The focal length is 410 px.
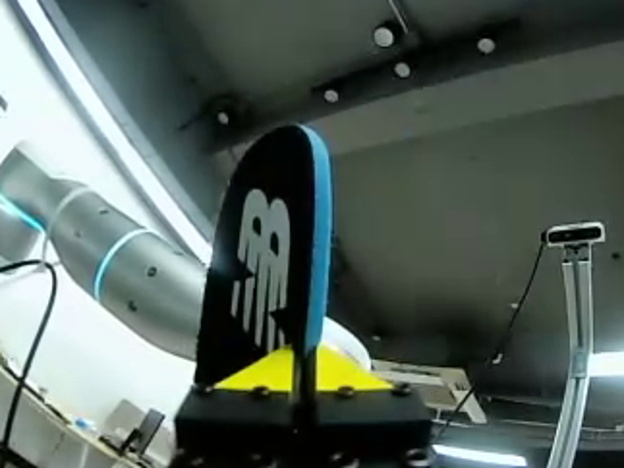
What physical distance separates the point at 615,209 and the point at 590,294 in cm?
212.5

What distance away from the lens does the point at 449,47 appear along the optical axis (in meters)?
1.993

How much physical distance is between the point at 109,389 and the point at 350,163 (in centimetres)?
256.9

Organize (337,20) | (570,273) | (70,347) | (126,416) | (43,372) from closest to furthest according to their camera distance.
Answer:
1. (570,273)
2. (337,20)
3. (43,372)
4. (70,347)
5. (126,416)

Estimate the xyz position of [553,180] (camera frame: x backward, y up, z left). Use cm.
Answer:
(-215.6, 29.6, -147.4)

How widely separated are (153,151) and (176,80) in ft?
2.204

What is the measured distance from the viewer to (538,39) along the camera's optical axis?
5.216 ft

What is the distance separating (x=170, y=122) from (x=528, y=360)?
147.25 inches

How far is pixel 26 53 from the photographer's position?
2.356 meters

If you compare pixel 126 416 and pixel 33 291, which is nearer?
pixel 33 291

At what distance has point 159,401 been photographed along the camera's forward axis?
310.0cm

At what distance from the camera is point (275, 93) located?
279.7cm

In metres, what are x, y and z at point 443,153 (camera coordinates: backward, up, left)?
(-2.462, 0.499, -0.838)

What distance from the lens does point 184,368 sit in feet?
10.869

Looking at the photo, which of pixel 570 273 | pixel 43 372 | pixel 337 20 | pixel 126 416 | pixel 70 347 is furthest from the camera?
pixel 126 416

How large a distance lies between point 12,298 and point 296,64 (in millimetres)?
2579

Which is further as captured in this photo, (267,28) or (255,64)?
(255,64)

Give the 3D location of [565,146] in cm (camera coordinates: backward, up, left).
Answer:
(-197.3, 47.4, -145.7)

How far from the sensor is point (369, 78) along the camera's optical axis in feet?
7.528

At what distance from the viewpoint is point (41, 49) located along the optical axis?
246.4 cm

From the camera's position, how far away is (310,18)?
7.401ft

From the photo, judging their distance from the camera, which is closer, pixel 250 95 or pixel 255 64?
pixel 255 64

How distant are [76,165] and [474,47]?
2.839 metres
